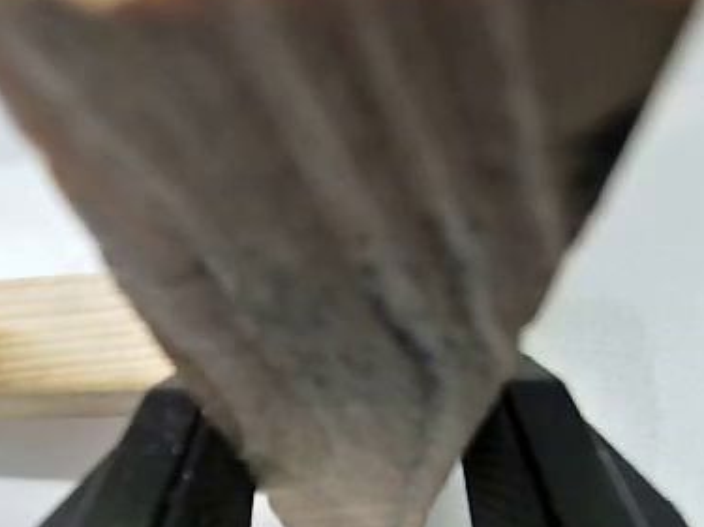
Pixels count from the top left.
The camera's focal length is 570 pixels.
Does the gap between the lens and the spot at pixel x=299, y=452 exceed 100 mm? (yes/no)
No.
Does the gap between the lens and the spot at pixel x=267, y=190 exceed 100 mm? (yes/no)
No.
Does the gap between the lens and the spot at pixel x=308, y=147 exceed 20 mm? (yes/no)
Yes.
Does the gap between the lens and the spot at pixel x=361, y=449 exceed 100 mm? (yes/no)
No.
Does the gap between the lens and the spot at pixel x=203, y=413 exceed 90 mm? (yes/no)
No.
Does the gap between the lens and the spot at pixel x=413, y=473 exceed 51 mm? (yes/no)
Yes.
